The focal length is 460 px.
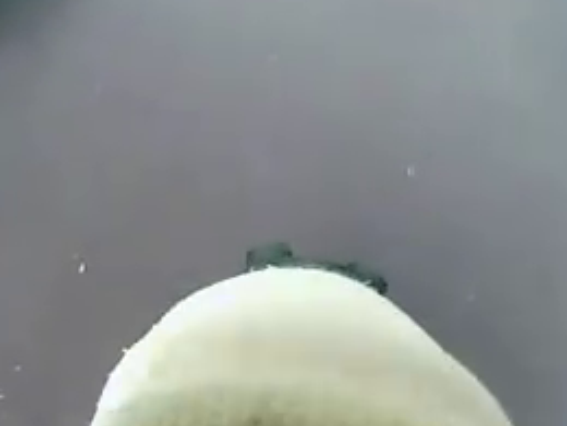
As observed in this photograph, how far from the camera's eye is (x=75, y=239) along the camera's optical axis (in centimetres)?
15.2

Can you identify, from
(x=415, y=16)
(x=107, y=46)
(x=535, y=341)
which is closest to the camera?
(x=535, y=341)

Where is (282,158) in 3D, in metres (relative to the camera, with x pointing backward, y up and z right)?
(-0.170, 0.020, 0.000)

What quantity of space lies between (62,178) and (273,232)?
0.272 ft

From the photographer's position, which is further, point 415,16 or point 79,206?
point 415,16

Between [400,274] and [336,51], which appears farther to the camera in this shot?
[336,51]

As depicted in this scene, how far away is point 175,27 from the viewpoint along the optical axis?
0.191 m

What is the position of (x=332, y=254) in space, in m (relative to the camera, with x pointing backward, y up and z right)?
(-0.159, -0.014, 0.017)

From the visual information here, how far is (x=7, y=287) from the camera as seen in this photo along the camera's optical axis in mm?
144

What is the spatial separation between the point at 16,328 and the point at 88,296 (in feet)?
0.100

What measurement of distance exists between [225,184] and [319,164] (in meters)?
0.035

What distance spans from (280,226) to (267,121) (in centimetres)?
4.3

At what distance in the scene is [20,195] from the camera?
6.16 inches

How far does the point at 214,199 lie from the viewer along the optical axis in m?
0.162

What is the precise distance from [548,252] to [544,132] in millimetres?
61

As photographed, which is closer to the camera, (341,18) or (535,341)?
(535,341)

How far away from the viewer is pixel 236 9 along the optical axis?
19.7 cm

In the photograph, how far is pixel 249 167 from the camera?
168 millimetres

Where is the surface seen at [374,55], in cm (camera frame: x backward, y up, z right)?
(-19.4, 7.1, 4.0)

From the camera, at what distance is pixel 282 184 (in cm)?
16.7

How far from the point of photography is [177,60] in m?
0.184

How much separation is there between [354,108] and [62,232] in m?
0.122

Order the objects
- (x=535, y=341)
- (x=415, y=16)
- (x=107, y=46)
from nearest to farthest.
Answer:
(x=535, y=341)
(x=107, y=46)
(x=415, y=16)
